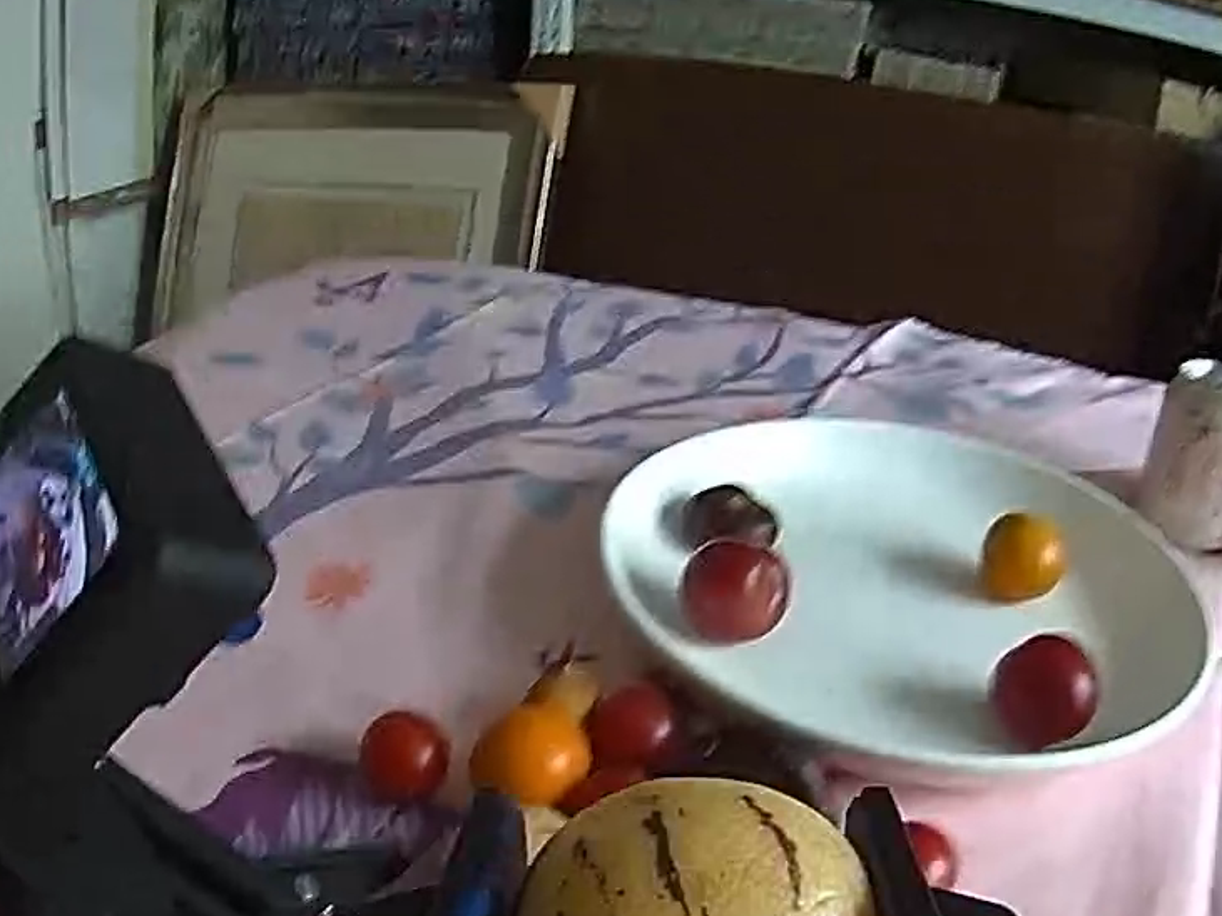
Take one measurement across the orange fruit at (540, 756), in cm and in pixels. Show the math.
Physical span: about 3.4 cm
Opposite edges: (483, 732), (585, 775)
Span in pixels = sqrt((585 - 483)^2 + (775 - 732)^2) = 111 px
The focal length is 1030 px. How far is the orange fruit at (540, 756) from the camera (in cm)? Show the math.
Depth = focal length * physical span / span in pixels = 1030 * 3.4 / 111 = 31.5 cm
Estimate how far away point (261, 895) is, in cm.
22.7
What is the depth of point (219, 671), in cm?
36.7
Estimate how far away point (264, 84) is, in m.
1.43
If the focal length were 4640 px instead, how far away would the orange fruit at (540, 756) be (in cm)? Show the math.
Depth = focal length * physical span / span in pixels = 4640 * 3.4 / 111 = 142.1 cm
